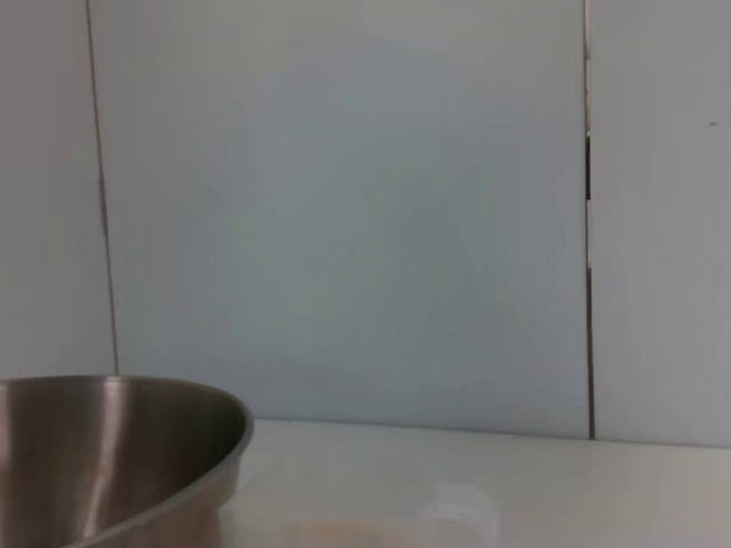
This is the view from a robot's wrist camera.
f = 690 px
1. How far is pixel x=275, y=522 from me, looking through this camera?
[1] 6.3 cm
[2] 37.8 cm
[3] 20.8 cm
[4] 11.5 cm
[2] 37.8 cm
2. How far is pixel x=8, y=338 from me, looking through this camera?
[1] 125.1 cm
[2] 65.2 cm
[2] 65.2 cm
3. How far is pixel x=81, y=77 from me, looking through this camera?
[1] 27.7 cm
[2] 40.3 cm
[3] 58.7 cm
[3] 58.7 cm
